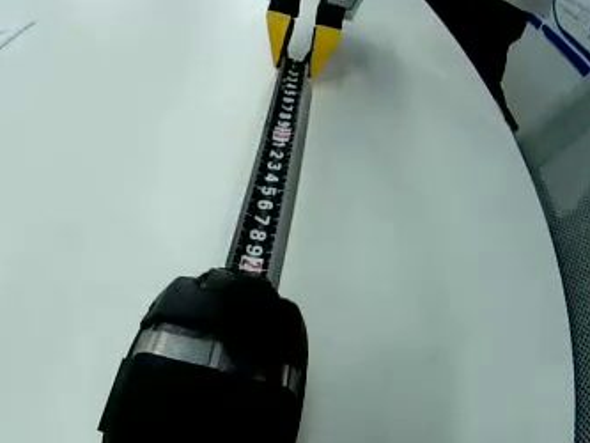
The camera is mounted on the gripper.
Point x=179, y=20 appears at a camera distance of 36 cm.
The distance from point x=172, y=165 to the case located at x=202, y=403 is 18 cm.
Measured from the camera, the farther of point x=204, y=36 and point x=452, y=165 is point x=204, y=36.
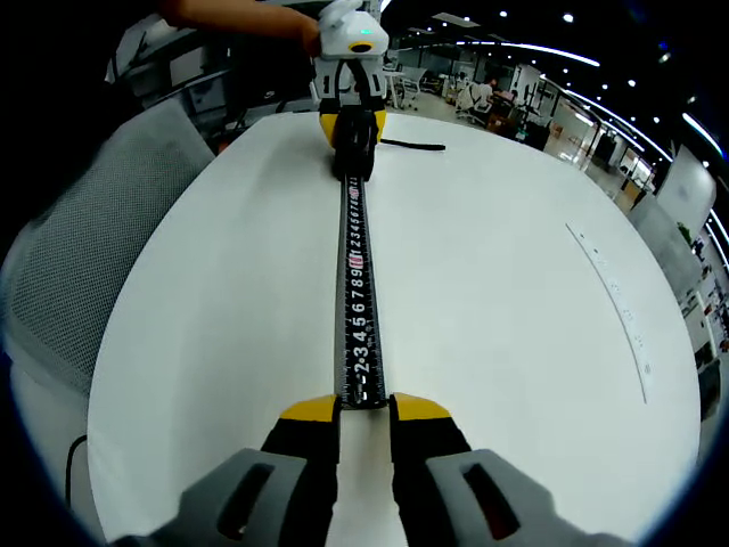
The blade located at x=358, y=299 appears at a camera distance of 15 cm.
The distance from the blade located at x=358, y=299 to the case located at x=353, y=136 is 18 cm.
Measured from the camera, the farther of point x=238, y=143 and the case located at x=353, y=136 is point x=238, y=143.
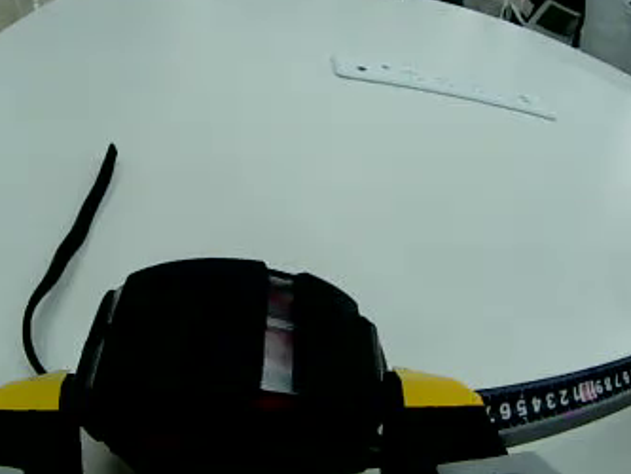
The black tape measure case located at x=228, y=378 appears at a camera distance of 7 cm.
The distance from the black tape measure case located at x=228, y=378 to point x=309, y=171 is 20 cm.
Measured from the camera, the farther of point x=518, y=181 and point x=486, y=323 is point x=518, y=181.
